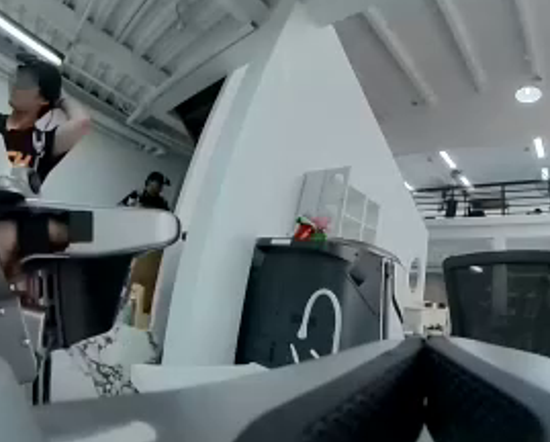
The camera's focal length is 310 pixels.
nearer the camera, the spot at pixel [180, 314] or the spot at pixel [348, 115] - the spot at pixel [180, 314]
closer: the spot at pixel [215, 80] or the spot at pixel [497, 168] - the spot at pixel [215, 80]
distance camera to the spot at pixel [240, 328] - 5.0 feet
